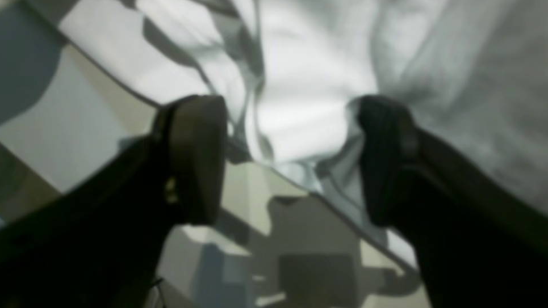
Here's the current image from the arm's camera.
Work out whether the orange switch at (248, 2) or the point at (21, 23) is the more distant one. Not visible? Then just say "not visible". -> not visible
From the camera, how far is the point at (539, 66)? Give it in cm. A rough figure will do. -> about 10 centimetres
